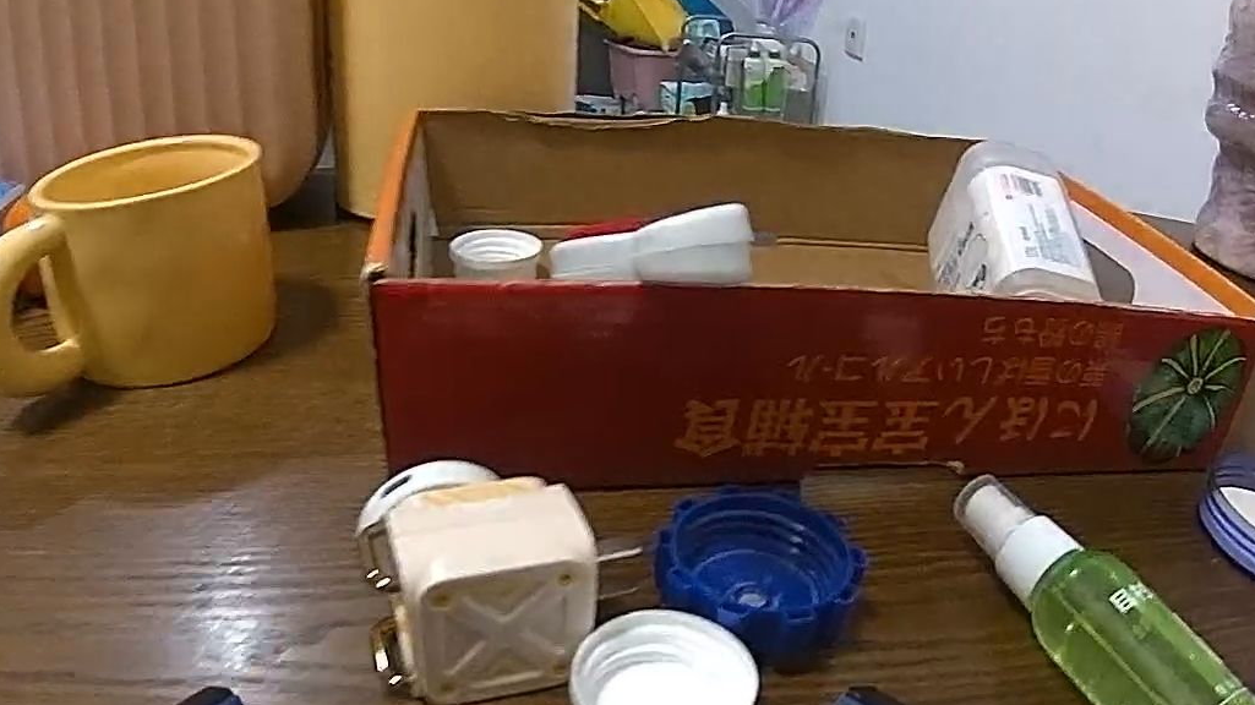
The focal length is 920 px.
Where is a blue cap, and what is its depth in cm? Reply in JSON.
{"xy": [773, 568], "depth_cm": 23.9}
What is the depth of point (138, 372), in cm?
32.8
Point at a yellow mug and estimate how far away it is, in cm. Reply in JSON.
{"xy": [153, 241], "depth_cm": 30.1}
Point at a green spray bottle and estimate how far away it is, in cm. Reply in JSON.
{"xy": [1153, 678], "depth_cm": 17.9}
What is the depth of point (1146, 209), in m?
0.929
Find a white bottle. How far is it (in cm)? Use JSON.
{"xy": [1004, 230], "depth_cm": 27.4}
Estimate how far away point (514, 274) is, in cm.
39.7
